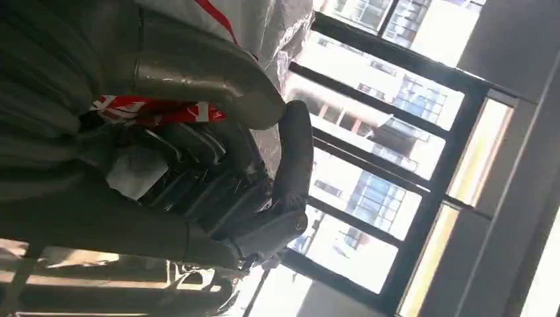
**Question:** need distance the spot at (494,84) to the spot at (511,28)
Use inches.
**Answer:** Looks like 19.3 in.

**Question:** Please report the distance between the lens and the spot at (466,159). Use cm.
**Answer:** About 244.8 cm.

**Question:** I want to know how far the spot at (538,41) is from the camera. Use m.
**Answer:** Depth: 2.333 m.

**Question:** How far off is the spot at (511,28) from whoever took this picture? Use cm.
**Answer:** It's about 238.3 cm away.

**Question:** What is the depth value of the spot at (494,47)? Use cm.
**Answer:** The spot at (494,47) sits about 240.8 cm away.

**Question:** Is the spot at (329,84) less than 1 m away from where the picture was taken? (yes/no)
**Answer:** No

